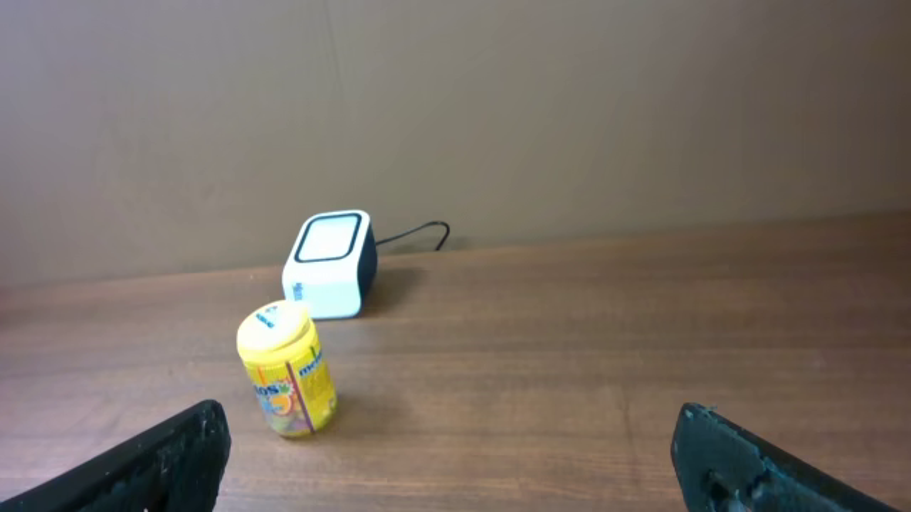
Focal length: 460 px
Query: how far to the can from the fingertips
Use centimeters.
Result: The gap is 26.3 cm.
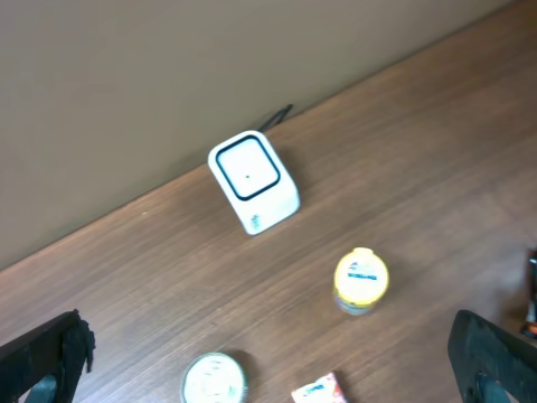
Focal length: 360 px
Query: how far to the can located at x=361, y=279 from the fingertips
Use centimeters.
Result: The gap is 32.5 cm.
